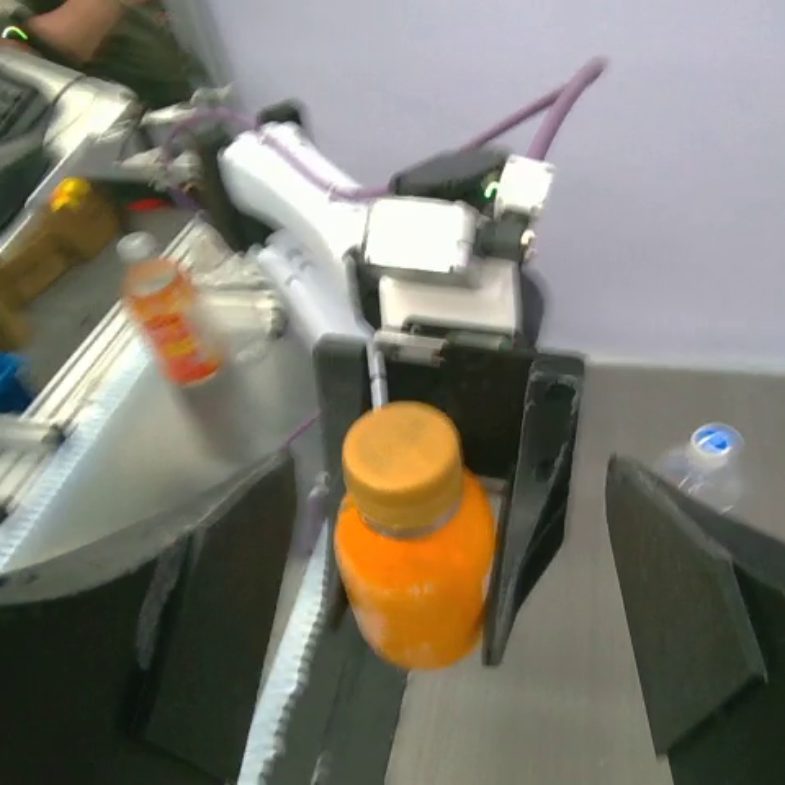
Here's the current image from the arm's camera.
Of the orange bottle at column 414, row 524 and the amber cap at column 403, row 458, the smaller one in real life is the amber cap.
Relative to the orange bottle at column 414, row 524, the amber cap at column 403, row 458 is, in the camera's directions, 0.4 centimeters to the left, 2.2 centimeters up and 0.2 centimeters back.
